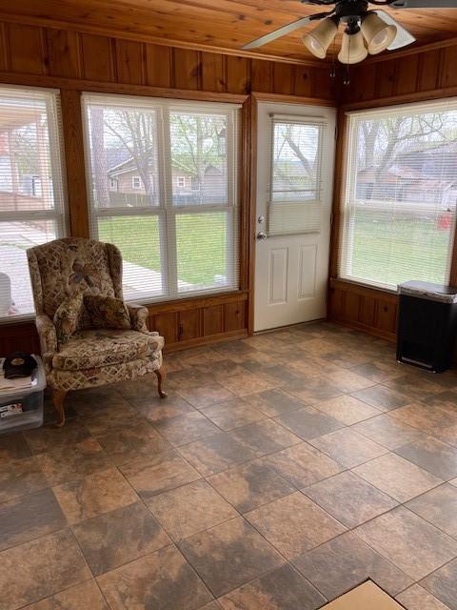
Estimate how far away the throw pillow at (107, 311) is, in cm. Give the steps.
Edges: (84, 310), (129, 313)
Real span ≈ 30.2 cm
Span in the image = √((129 - 84)² + (313 - 310)²) = 45 px
Focal length ≈ 500 px
Depth = focal length × real span / span in the image = 500 × 30.2 / 45 = 335.6 cm
